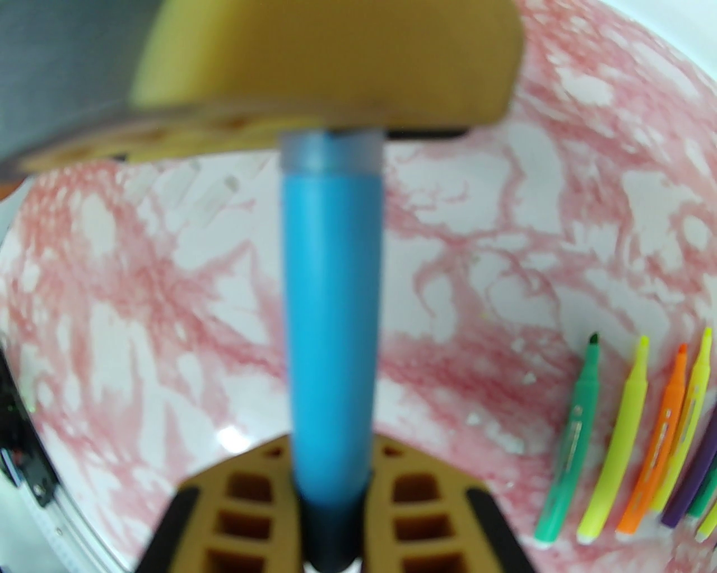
deeper object, the slim blue plastic marker pen at 331,280 vs pixel 564,391: pixel 564,391
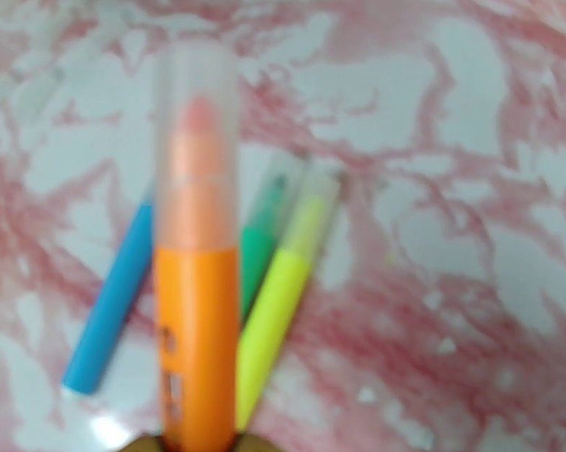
deeper object, the blue pen at 107,314 vs the short orange felt-tip pen at 196,314: blue pen
